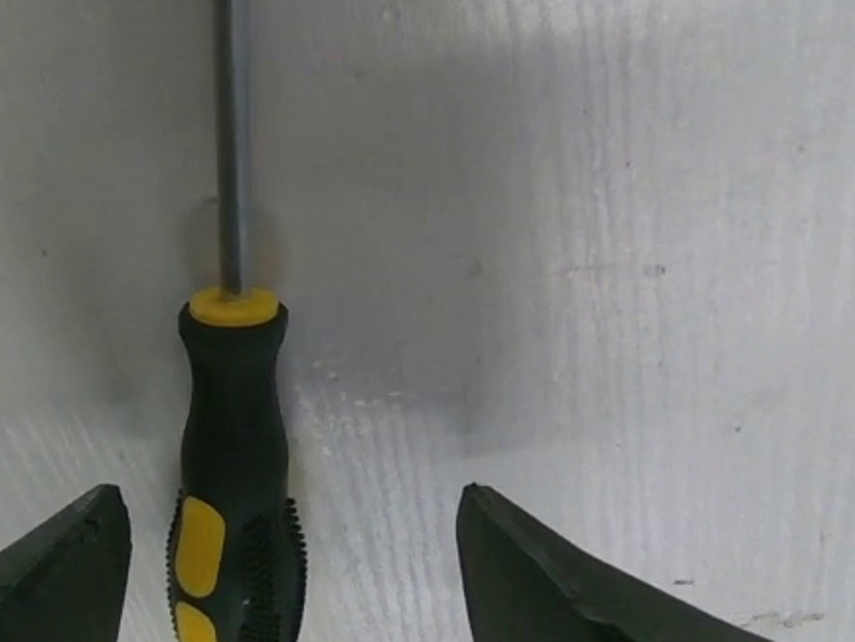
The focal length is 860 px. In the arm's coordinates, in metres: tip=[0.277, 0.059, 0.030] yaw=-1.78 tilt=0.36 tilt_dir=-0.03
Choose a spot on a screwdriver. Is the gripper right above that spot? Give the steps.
Screwdriver: pixel (235, 534)
Spot straight below the gripper: (298, 479)
Offset right in the picture ≈ -0.010 m
Offset up in the picture ≈ -0.005 m
Picture right, in the arm's axes = (cos(yaw), sin(yaw)) = (cos(-1.78), sin(-1.78)) = (-0.208, -0.978)
Picture up, in the arm's axes = (-sin(yaw), cos(yaw)) = (0.978, -0.208)
Move = offset right × picture right + offset up × picture up = -0.010 × (-0.208, -0.978) + (-0.005) × (0.978, -0.208) = (-0.003, 0.011) m
Goal = tip + move = (0.277, 0.059) + (-0.003, 0.011) = (0.274, 0.070) m
Length of the move = √((-0.003)² + 0.011²) = 0.011 m
Lined up (within 0.02 m)? 0.011 < 0.02, so yes
